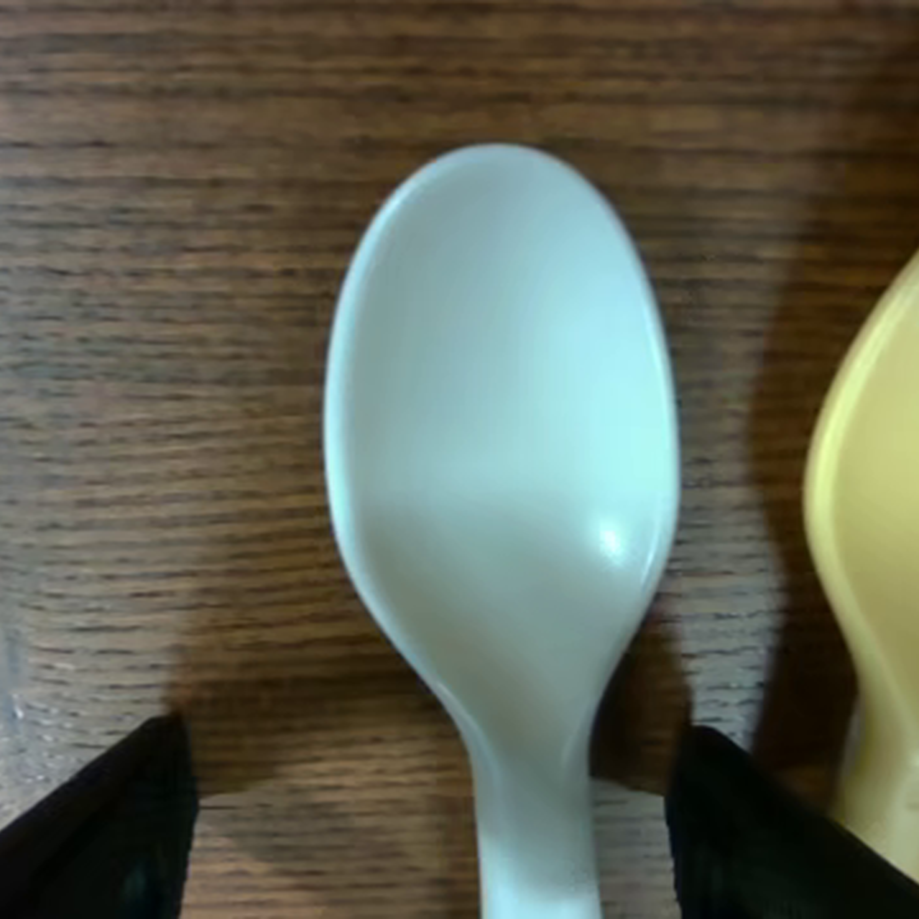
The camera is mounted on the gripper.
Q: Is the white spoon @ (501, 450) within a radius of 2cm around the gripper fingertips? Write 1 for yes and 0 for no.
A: 0
